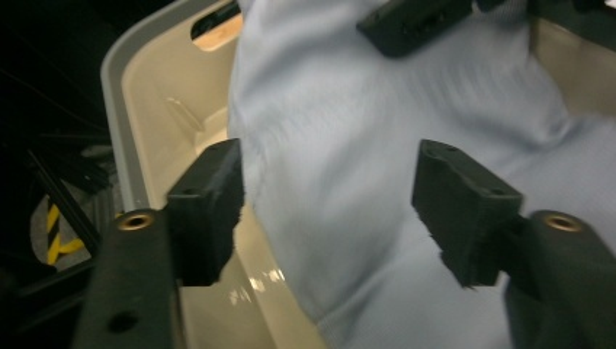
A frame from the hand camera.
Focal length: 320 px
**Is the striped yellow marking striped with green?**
No, with black.

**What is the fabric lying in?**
A beige plastic bin.

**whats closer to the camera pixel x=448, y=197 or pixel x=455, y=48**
The nearer one is pixel x=448, y=197.

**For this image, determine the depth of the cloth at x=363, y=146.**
About 14.3 centimeters from the camera.

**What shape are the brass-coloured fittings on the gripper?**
They are round, like small rings.

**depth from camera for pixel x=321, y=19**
About 14.2 centimeters.

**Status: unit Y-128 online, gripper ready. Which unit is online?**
Y-128.

